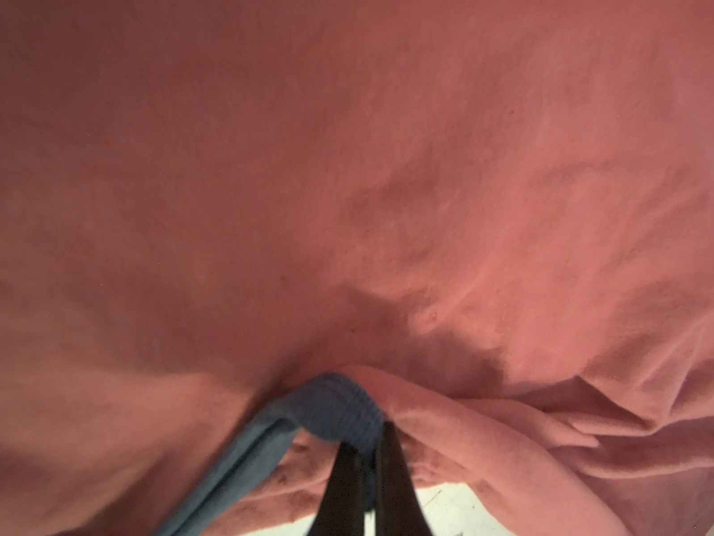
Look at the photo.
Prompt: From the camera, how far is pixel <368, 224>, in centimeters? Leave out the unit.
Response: 9.1

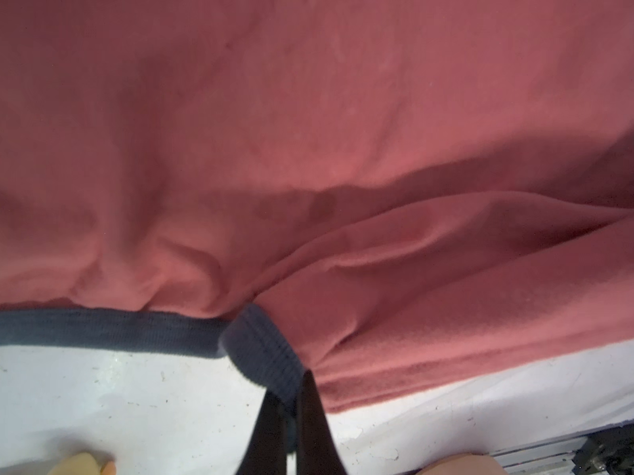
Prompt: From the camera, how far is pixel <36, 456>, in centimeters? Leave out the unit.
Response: 15.5

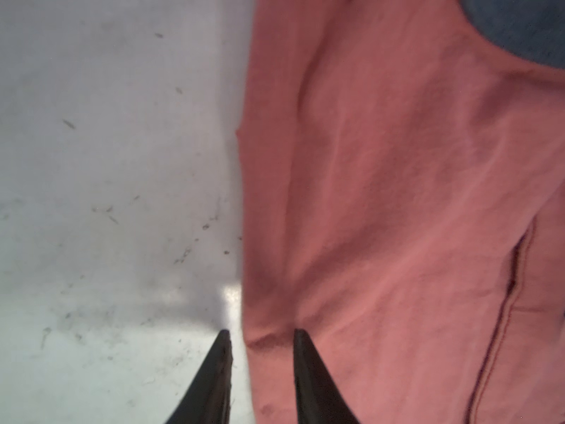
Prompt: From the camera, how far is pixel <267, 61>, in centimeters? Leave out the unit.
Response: 7.1

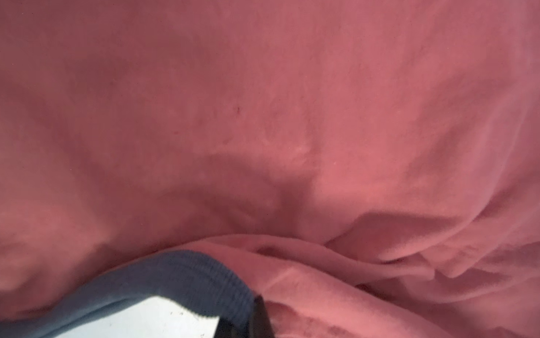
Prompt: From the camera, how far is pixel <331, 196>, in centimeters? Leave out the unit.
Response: 13.7

